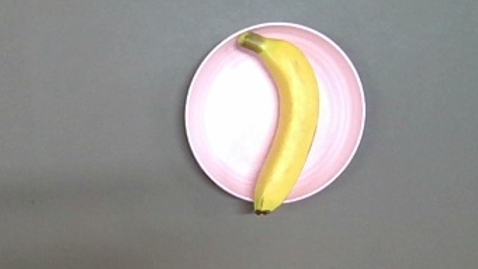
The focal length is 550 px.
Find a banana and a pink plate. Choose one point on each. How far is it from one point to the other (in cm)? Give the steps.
Banana: at (287, 65), depth ≈ 56.8 cm
Pink plate: at (231, 100), depth ≈ 61.0 cm
Offset in the image plane ≈ 6.1 cm
Depth offset = 61.0 − 56.8 = 4.2 cm
Straight-line distance = √(offset in the image plane² + depth offset²) = √(6.1² + 4.2²) = 7.4 cm
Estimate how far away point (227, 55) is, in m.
0.599
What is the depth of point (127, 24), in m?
0.606
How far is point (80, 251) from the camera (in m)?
0.649
